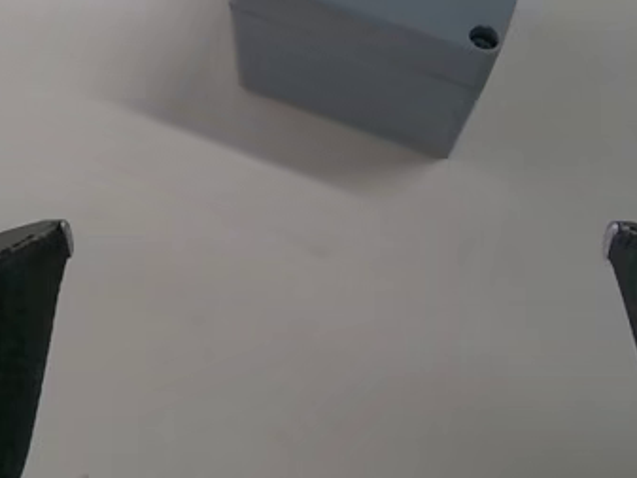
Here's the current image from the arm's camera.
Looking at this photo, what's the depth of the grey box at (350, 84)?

approx. 22.1 cm

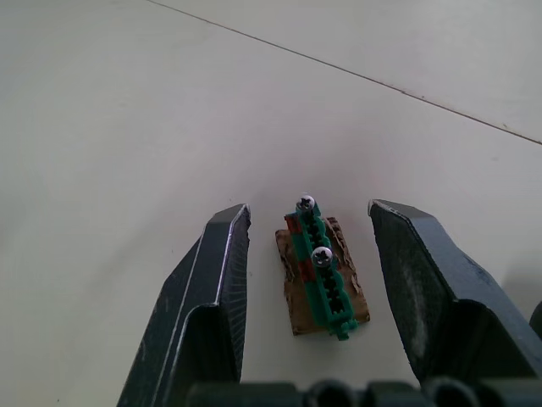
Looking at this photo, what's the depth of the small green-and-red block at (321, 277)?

approx. 10.3 cm

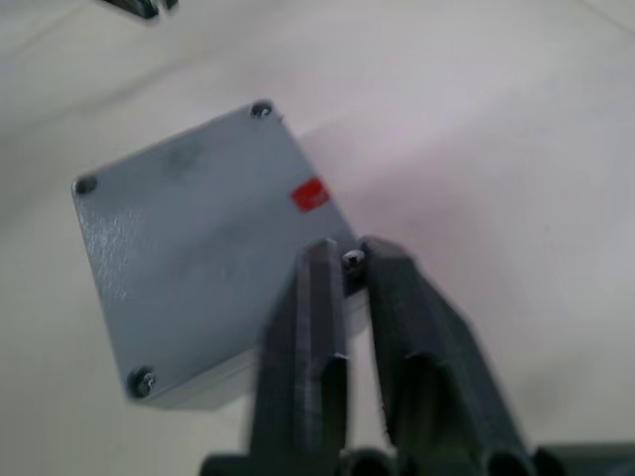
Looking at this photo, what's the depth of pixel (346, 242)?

approx. 10.5 cm

